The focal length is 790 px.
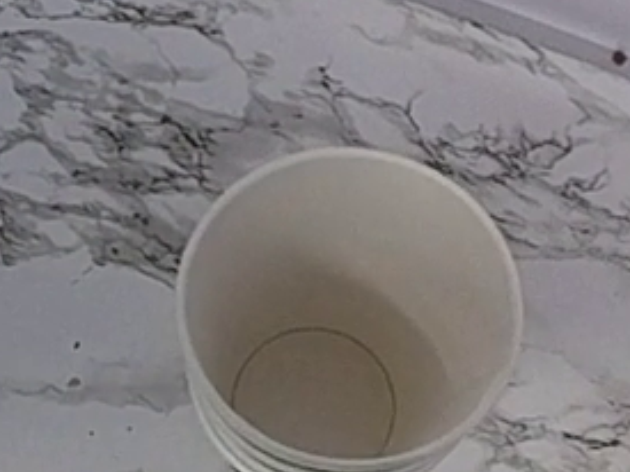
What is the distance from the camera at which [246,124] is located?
0.413m

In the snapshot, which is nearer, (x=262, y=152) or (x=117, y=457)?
(x=117, y=457)

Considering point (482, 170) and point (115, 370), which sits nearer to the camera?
point (115, 370)

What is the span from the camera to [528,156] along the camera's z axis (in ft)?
1.387

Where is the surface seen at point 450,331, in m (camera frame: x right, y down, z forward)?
(0.041, 0.028, 0.235)

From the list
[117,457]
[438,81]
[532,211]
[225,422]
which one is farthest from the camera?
[438,81]

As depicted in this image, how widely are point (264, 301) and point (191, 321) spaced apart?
61 millimetres

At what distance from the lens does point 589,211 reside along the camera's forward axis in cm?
41.2

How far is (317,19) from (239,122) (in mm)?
88

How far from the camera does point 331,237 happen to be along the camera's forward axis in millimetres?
244

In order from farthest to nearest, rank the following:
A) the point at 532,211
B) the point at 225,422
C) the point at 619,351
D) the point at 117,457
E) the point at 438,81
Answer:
the point at 438,81
the point at 532,211
the point at 619,351
the point at 117,457
the point at 225,422

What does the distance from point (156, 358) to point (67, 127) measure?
0.455ft

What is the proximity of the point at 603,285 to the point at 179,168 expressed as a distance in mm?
227

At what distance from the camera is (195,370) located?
0.203m

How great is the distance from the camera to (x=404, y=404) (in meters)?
0.278

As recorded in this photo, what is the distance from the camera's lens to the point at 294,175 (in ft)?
0.714

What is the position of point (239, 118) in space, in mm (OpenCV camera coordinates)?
(-40, -62, 414)

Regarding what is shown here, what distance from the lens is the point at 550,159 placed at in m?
0.424

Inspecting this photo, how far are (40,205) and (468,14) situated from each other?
0.914ft

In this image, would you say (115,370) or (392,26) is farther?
(392,26)

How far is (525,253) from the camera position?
1.298 ft

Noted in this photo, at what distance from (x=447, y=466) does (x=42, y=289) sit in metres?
0.206

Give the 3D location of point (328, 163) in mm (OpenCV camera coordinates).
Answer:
(4, -20, 217)
